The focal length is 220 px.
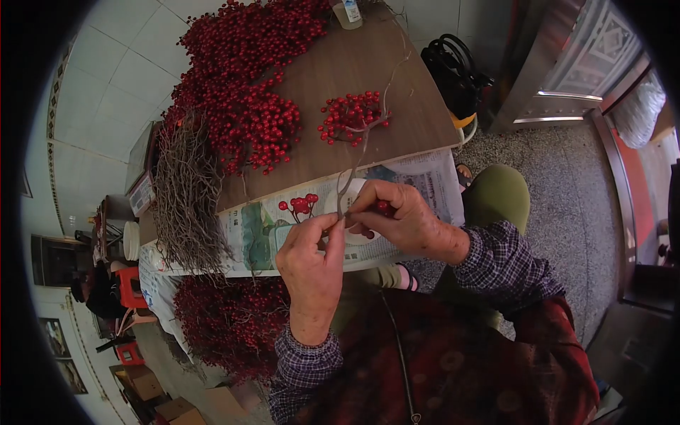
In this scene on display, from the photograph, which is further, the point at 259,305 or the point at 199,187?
the point at 259,305

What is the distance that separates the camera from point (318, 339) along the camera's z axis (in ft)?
0.763

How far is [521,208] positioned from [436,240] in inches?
8.23

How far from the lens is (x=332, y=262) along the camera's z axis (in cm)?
22.9

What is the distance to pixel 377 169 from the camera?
37.9cm

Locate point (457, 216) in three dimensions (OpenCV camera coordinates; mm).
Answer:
(170, 2, 335)

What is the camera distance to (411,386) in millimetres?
205

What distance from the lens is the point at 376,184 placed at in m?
0.233

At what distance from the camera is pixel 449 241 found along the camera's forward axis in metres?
0.244

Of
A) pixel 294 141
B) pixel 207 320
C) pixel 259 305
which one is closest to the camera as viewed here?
pixel 294 141

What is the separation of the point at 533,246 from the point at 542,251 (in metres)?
0.055

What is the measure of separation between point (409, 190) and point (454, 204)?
0.152m

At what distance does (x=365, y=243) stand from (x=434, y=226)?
0.511 ft

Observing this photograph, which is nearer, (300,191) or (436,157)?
(436,157)

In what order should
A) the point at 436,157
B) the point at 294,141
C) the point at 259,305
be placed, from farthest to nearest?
the point at 259,305
the point at 294,141
the point at 436,157

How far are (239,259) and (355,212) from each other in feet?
1.119

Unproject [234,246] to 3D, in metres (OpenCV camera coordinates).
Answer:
(-0.282, 0.073, 0.449)

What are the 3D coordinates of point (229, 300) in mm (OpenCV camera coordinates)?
(-485, 331, 692)

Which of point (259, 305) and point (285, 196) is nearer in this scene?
point (285, 196)

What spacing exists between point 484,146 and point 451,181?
0.632 meters

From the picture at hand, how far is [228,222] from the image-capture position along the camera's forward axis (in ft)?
1.506

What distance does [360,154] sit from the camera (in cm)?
36.5

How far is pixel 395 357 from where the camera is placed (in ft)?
0.856
